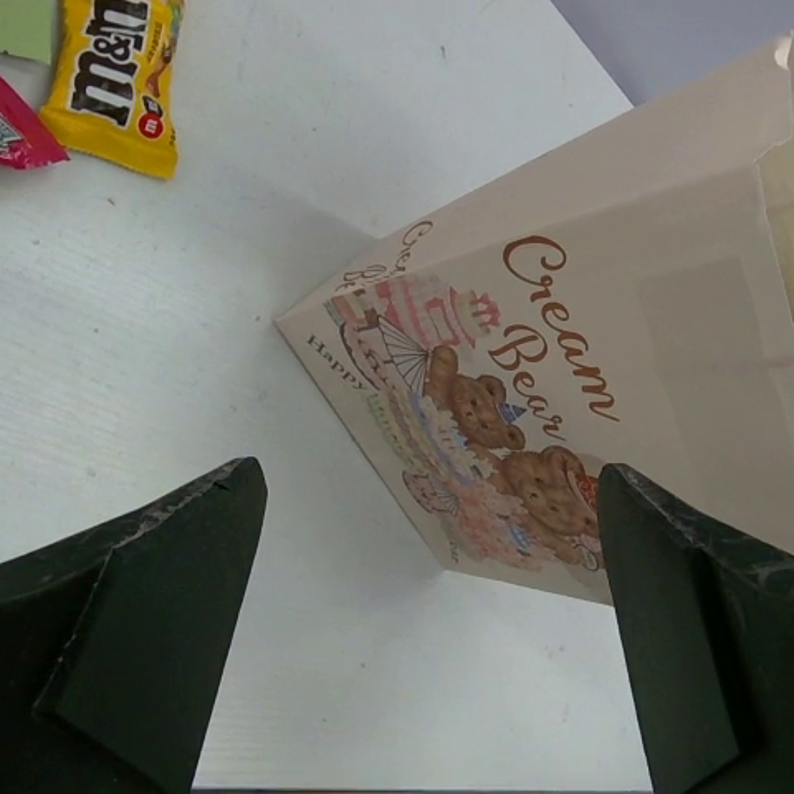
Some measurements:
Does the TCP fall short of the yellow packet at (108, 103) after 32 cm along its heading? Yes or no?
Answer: No.
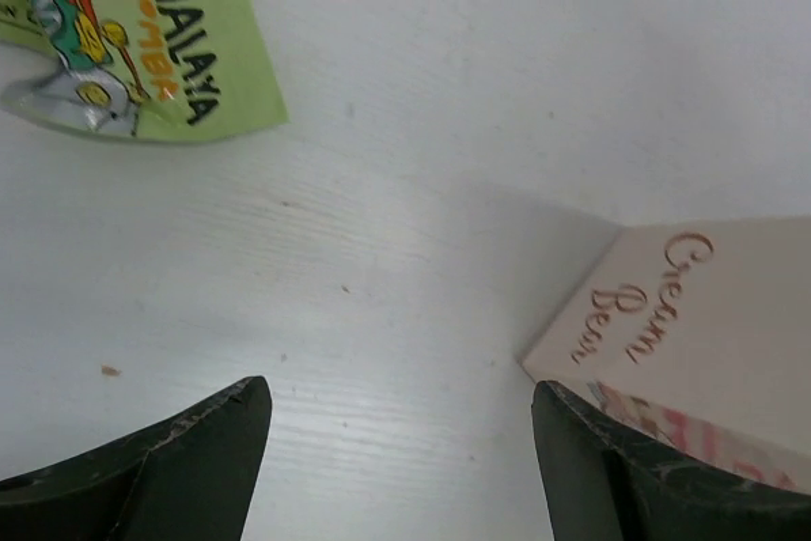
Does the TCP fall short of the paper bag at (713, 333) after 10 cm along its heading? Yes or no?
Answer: No.
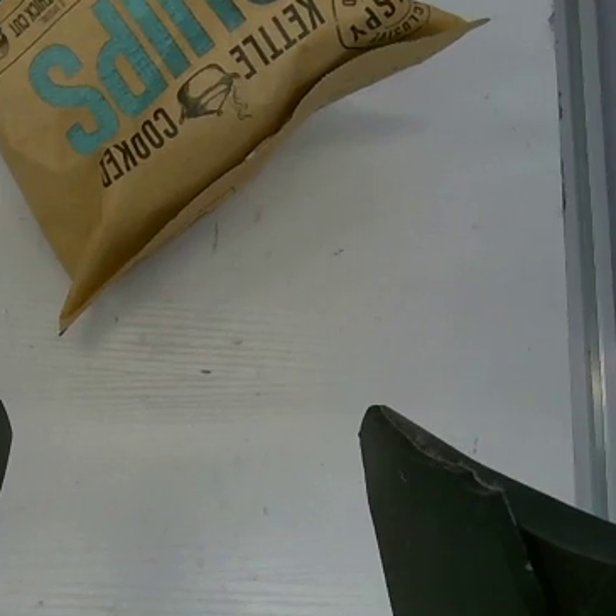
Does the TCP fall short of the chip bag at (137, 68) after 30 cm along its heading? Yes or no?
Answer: No.
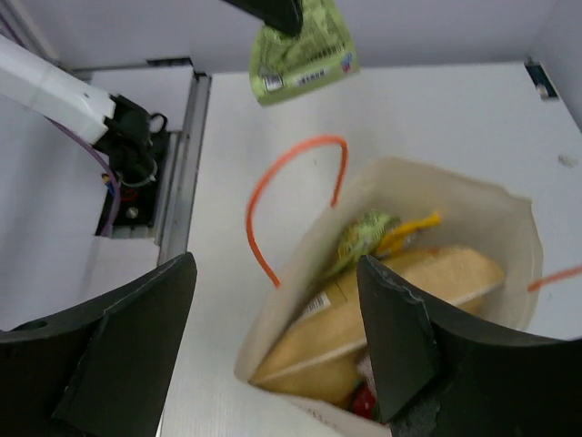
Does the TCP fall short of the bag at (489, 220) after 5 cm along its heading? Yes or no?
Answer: Yes.
